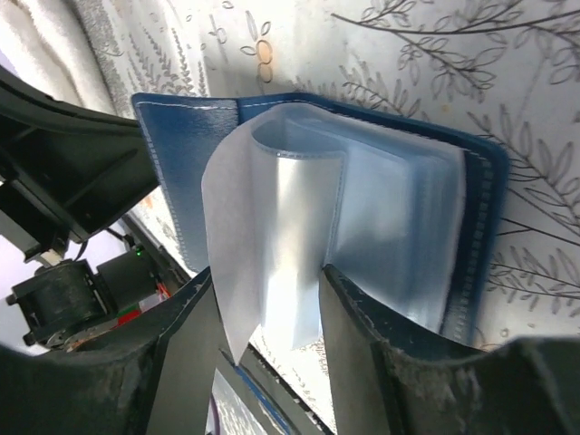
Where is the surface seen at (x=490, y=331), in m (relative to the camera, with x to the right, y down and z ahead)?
(0.061, 0.035, 0.122)

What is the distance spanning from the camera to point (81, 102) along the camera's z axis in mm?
357

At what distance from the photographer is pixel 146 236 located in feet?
1.608

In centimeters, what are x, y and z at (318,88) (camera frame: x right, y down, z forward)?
(1.0, -4.5, 13.8)

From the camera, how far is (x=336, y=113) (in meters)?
0.134

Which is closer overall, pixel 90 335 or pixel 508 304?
pixel 508 304

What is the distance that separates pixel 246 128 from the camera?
0.130 metres

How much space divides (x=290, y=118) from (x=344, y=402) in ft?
0.288

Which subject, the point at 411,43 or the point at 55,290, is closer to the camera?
the point at 411,43

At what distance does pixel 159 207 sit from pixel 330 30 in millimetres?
297

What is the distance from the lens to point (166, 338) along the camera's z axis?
7.5 cm

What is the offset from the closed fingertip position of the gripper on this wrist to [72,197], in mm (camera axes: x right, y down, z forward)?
(-107, -31, 52)

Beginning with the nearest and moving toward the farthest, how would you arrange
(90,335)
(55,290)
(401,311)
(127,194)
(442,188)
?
1. (442,188)
2. (401,311)
3. (127,194)
4. (55,290)
5. (90,335)

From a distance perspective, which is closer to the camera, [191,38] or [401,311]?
[401,311]

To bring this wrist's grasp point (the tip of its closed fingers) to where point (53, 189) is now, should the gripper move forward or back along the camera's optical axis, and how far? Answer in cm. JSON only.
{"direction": "forward", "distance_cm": 4.7}

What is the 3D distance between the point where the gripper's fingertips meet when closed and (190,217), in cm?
6.3

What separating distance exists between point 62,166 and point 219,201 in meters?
0.120

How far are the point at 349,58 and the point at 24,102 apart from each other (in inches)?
6.28

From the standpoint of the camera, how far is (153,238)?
461 millimetres

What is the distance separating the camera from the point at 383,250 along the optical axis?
12.1cm

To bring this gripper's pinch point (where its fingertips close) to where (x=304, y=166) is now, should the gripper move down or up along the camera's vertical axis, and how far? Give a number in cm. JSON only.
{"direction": "up", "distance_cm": 3.6}

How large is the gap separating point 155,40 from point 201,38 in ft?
0.195

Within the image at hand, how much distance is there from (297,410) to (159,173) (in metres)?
0.211

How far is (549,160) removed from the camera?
9.0 cm

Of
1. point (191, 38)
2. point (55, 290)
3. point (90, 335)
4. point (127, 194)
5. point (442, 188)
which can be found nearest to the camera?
point (442, 188)

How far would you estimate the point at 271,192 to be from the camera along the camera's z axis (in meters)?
0.129

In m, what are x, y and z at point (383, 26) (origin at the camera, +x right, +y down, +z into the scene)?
(0.026, -0.052, 0.108)
